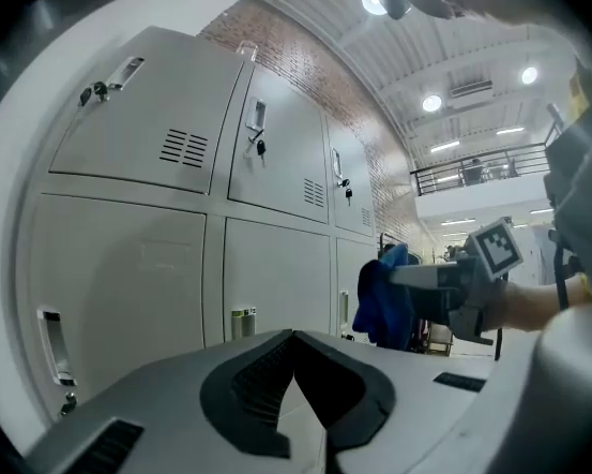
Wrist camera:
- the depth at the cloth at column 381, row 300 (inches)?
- 8.0 inches.
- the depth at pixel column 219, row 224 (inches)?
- 9.4 inches.
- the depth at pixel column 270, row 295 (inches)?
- 11.0 inches.
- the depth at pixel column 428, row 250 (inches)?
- 174.2 inches.
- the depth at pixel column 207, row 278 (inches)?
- 8.4 inches.
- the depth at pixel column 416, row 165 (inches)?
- 190.8 inches.
